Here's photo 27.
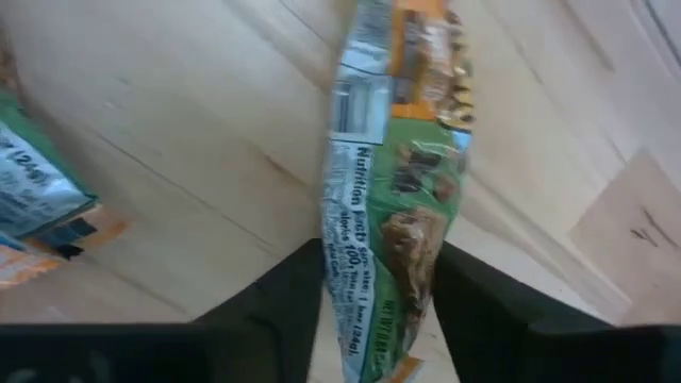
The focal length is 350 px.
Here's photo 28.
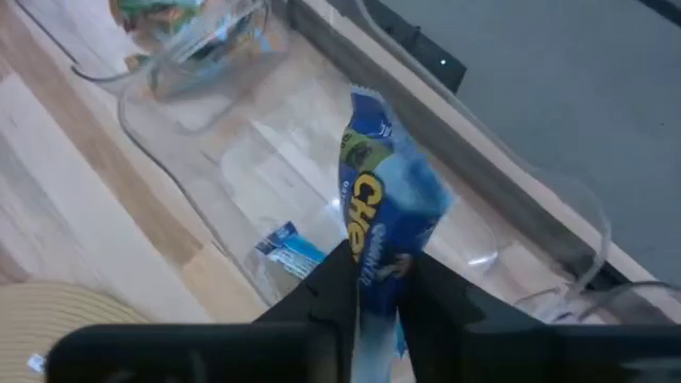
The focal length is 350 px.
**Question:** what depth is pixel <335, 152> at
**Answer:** Roughly 303 millimetres from the viewpoint.

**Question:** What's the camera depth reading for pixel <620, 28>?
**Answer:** 1263 millimetres from the camera.

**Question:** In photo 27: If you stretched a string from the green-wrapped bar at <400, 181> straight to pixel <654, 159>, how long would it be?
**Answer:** roughly 110 millimetres

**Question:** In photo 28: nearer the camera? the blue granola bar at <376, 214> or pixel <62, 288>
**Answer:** the blue granola bar at <376, 214>

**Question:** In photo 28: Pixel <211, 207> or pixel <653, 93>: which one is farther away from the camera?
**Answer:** It would be pixel <653, 93>.

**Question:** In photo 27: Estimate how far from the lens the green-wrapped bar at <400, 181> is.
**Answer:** The green-wrapped bar at <400, 181> sits about 82 millimetres away.

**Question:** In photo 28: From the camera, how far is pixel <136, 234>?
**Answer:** Looks like 292 millimetres.

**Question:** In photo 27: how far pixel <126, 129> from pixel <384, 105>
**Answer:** I get 63 millimetres.

